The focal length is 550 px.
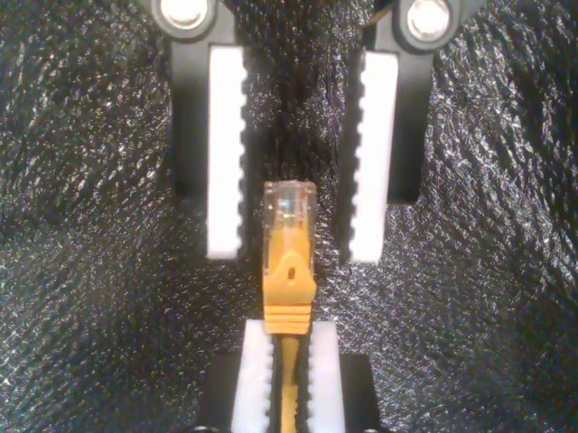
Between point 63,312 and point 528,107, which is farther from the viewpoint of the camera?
point 528,107

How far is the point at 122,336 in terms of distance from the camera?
36.9 centimetres

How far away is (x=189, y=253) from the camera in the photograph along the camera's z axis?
0.38 m

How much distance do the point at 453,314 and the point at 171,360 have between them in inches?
7.68

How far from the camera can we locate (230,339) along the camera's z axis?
0.23 m

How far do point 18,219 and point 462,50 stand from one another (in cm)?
33.5

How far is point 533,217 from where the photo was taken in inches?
15.58

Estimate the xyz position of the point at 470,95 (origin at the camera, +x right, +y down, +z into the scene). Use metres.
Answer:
(0.127, -0.087, 0.404)

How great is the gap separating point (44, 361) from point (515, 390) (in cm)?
31.6

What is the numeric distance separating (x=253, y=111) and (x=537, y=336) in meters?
0.25

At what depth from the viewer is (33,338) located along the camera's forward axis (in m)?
0.37

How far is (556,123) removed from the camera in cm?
40.7

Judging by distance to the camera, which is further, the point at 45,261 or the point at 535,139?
the point at 535,139

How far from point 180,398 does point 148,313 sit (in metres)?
0.06

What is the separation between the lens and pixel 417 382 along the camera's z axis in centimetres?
37.5

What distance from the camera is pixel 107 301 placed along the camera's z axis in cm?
37.1

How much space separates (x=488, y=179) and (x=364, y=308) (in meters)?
0.13

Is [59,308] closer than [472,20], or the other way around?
[59,308]

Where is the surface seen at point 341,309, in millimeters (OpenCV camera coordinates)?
(32, 66, 379)

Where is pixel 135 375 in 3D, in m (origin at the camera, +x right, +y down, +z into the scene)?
(-0.106, 0.107, 0.366)

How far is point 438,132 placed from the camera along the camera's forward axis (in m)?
0.40
